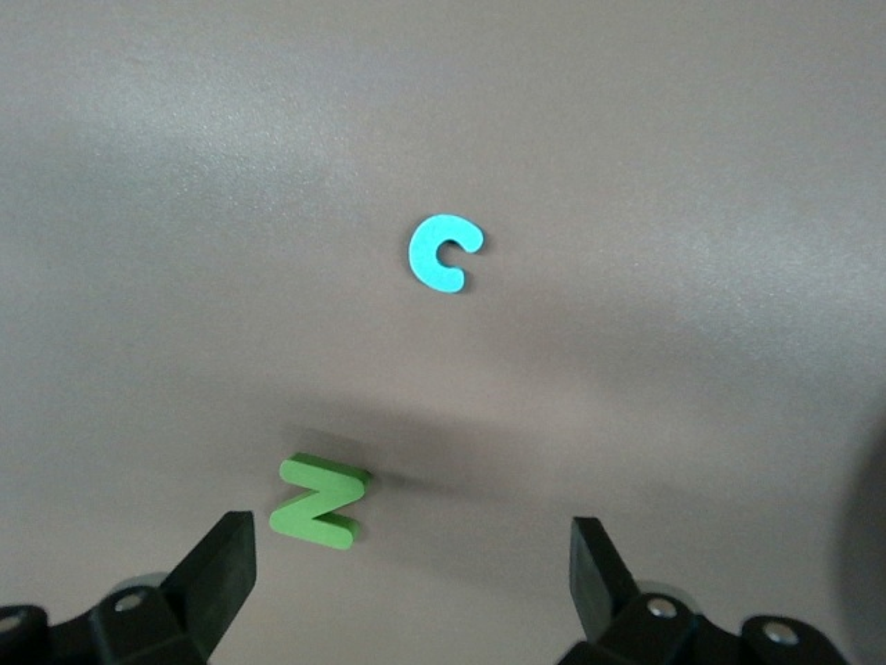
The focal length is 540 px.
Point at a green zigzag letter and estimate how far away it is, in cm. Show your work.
Pixel: (306, 518)
Edge pixels: (308, 539), (329, 462)
Span in the image = √((329 - 308)² + (539 - 462)²) = 80 px
Actual span ≈ 3.0 cm
Distance = focal length × actual span / span in the image = 540 × 3.0 / 80 = 20.2 cm
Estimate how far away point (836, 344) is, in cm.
18.0
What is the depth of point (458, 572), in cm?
20.4
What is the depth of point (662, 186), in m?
0.17
